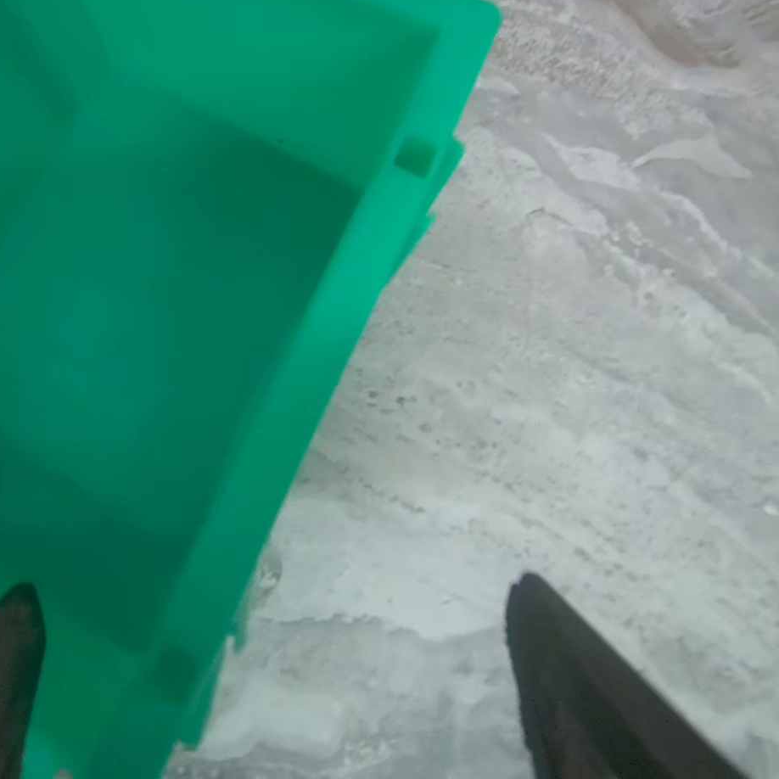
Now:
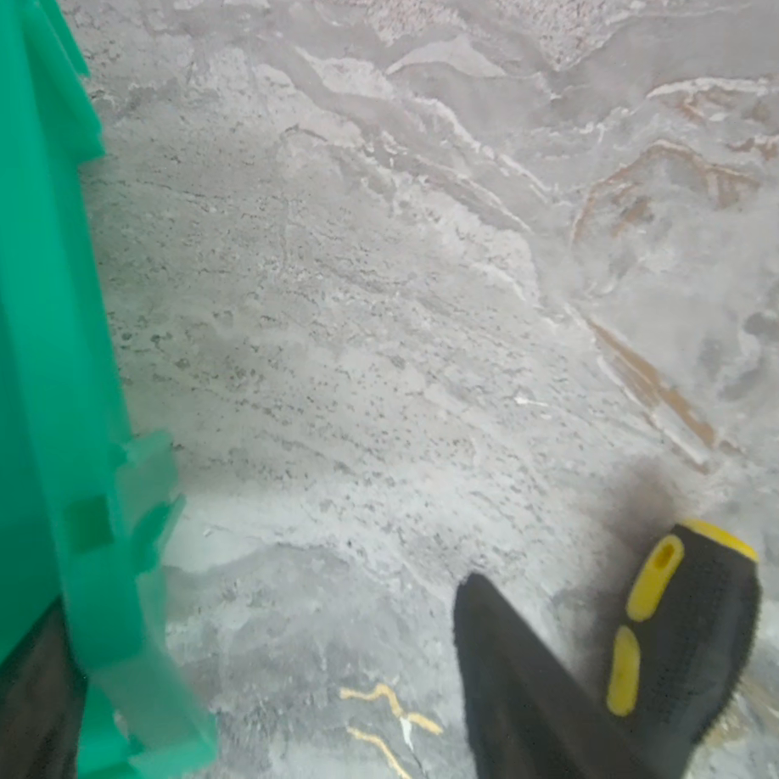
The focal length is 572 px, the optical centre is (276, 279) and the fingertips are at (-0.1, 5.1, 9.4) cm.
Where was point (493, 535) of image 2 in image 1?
[740, 648]
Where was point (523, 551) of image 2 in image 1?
[772, 670]
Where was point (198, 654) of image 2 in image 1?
[432, 724]
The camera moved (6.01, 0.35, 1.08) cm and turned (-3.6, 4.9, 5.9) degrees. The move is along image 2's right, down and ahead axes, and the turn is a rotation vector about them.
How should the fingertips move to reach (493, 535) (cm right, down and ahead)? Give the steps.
Same point in image 1: (740, 648)
Lens distortion: small
Corrected for the turn = (740, 648) rotated by (3.6, -4.9, -5.9) degrees = (680, 536)
Shift in x = 680 - 493 = 187 px
Pixels from centre = 680 - 276 = 404 px
Depth = (focal length * move right - pixels from centre * move ahead) / shift = (572 * 6.01 - 404 * 1.08) / 187 = (3437.72 - 436.32) / 187 = 3001.4 / 187 = 16.1 cm
Right of the camera ~ 6.1 cm
Down from the camera ~ 6.7 cm
From the fingertips = (right, down, depth) - fingertips = (6.1, 6.7, 16.1) - (-0.1, 5.1, 9.4) = (6.2, 1.6, 6.7) cm
Between the fingers? no
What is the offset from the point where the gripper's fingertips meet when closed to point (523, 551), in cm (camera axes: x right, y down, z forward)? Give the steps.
Same point in image 1: (772, 670)
Lens distortion: small
Corrected for the turn = (772, 670) rotated by (3.6, -4.9, -5.9) degrees = (708, 551)
Shift in x = 708 - 523 = 185 px
Pixels from centre = 708 - 276 = 432 px
Depth = (focal length * move right - pixels from centre * move ahead) / shift = (572 * 6.01 - 432 * 1.08) / 185 = (3437.72 - 466.56) / 185 = 2971.16 / 185 = 16.1 cm
Right of the camera ~ 7.0 cm
Down from the camera ~ 7.2 cm
From the fingertips = (right, down, depth) - fingertips = (7.0, 7.2, 16.1) - (-0.1, 5.1, 9.4) = (7.1, 2.1, 6.7) cm
Between the fingers? no
